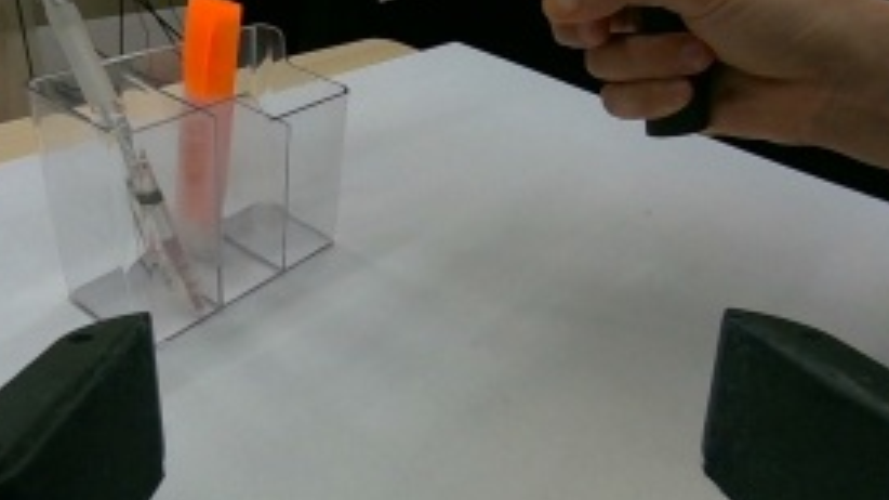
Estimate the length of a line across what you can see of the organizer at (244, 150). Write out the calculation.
Physical span ≈ 13.1 cm
Edges: (54, 219), (339, 153)
Span in the image = √((339 − 54)² + (219 − 153)²) = 293 px
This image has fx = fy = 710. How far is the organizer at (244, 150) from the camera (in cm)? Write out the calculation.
Distance from the camera = focal length × physical span ÷ span in the image = 710 × 13.1 ÷ 293 = 31.7 cm
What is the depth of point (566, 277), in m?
0.377
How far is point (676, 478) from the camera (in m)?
0.274
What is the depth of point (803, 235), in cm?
44.4
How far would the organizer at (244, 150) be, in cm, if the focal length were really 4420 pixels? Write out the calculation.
Distance from the camera = focal length × physical span ÷ span in the image = 4420 × 13.1 ÷ 293 = 197.6 cm
